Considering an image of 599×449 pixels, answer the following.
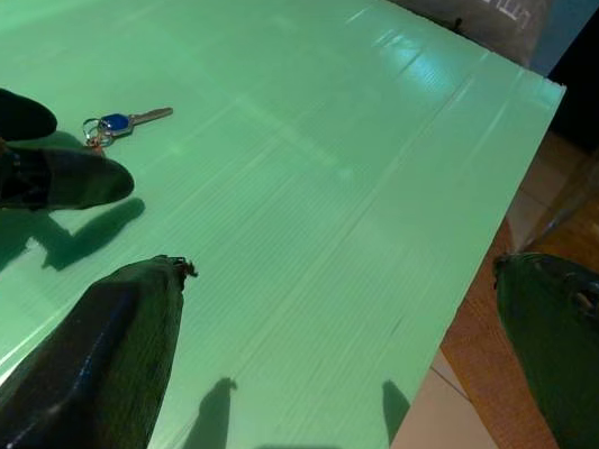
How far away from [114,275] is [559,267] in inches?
3.20

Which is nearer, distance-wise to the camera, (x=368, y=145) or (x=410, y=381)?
(x=410, y=381)

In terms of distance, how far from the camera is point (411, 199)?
0.290m

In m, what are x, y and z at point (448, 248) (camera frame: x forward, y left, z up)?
(0.270, -0.089, -0.014)

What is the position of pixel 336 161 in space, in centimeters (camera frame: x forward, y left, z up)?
(29.9, -2.5, 4.1)

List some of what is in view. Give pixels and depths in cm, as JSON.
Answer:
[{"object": "key", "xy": [129, 121], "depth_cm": 28.1}]

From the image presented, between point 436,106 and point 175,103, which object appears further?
point 436,106

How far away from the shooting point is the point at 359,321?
0.758 feet

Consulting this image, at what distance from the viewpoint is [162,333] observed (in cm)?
8.8

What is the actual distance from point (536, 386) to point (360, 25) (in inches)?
15.25

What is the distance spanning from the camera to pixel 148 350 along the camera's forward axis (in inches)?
3.11

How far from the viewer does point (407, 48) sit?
403 millimetres

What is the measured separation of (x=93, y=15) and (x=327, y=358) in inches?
11.98

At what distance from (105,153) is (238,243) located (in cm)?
9.8

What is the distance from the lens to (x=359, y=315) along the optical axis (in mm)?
233

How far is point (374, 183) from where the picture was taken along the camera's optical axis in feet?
0.960

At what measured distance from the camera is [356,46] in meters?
0.389

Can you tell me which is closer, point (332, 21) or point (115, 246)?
point (115, 246)
